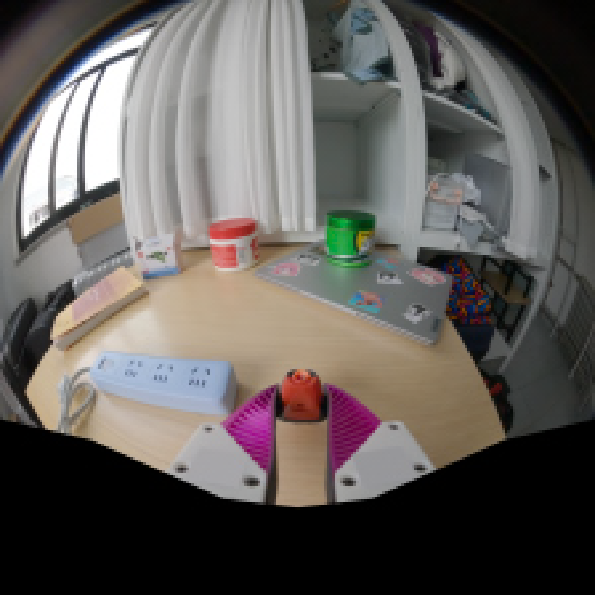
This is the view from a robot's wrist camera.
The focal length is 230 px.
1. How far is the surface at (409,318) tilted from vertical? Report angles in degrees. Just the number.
89
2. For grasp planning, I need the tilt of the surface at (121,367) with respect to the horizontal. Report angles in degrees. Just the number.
4
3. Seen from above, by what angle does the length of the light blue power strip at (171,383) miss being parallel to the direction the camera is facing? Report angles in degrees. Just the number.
90
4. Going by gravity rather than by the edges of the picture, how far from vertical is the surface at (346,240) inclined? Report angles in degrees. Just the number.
3
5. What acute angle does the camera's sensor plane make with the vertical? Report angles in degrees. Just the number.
32
